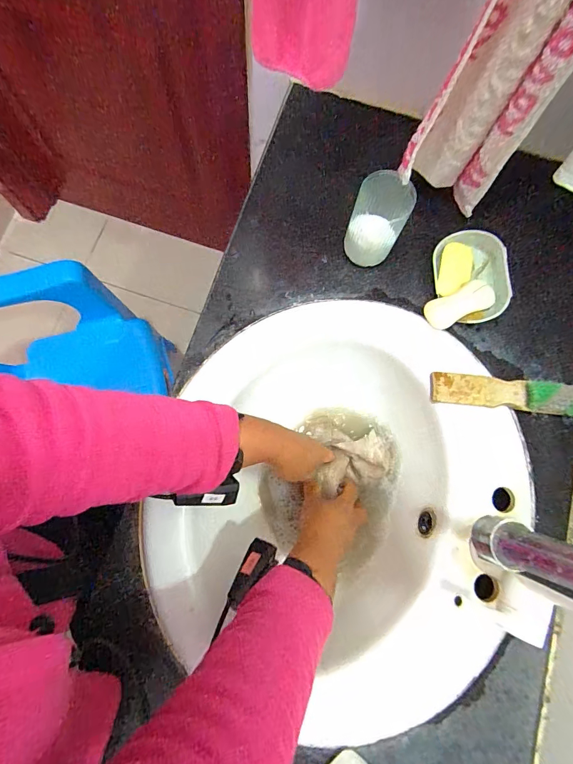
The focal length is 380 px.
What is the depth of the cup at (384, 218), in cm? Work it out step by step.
Edge pixels: (398, 171), (352, 263)
Real span ≈ 13.0 cm
Apparent span = sqrt((398 - 352)^2 + (263 - 171)^2) = 103 px
Depth = focal length * real span / apparent span = 380 * 13.0 / 103 = 48.0 cm
